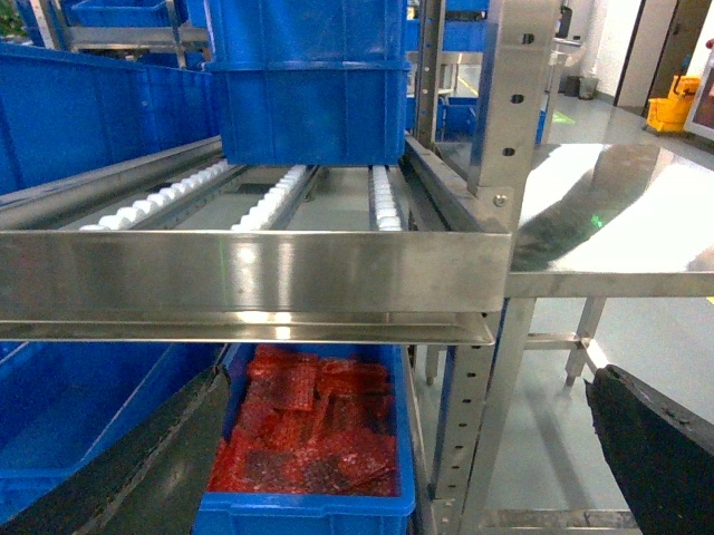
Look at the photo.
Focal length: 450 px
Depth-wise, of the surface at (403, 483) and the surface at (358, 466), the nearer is the surface at (403, 483).
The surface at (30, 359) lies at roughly 92.9 centimetres from the camera.
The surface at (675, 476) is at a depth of 7.5 centimetres.
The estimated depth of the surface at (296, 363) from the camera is 95.5 centimetres.
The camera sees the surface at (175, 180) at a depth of 77.3 centimetres.
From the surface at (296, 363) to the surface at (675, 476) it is 91.5 centimetres.
